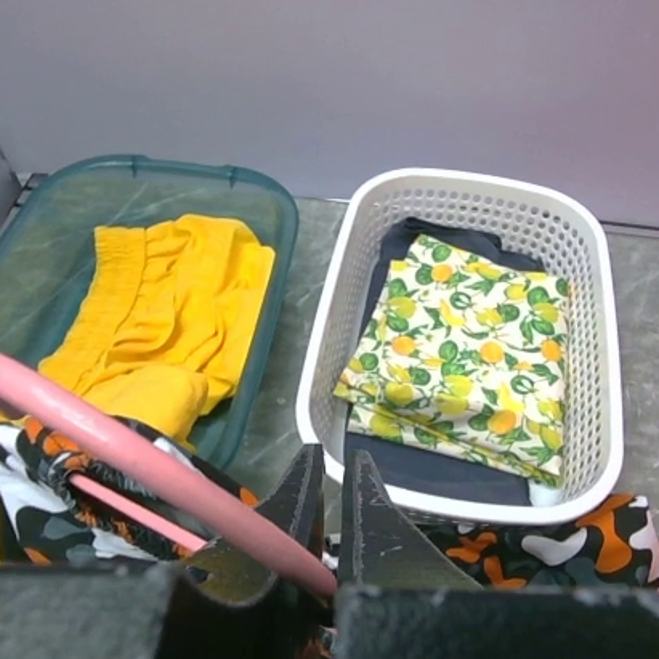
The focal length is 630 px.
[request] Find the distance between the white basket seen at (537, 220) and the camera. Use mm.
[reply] around 625 mm
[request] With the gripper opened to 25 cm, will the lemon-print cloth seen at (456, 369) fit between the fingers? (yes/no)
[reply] yes
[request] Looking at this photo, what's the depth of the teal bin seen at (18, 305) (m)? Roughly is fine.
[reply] around 0.61 m
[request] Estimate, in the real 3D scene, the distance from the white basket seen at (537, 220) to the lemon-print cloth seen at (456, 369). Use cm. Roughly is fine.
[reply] around 19 cm
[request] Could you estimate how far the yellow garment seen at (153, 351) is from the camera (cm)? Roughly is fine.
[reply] around 53 cm
